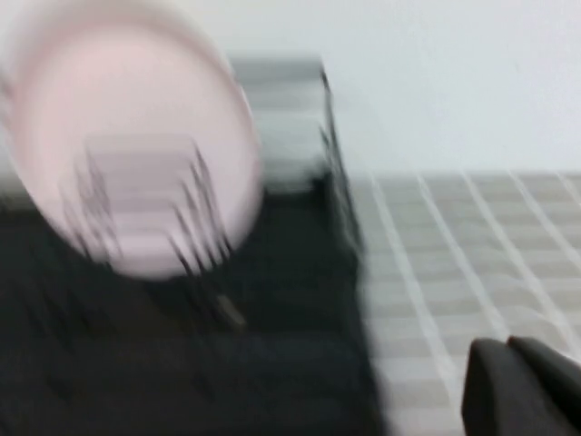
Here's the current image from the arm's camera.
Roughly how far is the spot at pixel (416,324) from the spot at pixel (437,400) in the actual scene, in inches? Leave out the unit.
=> 2.9
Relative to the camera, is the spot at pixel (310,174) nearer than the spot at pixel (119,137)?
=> No
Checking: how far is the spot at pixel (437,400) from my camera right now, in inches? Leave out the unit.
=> 13.8
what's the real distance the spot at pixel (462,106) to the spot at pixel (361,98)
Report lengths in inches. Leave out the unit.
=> 3.8
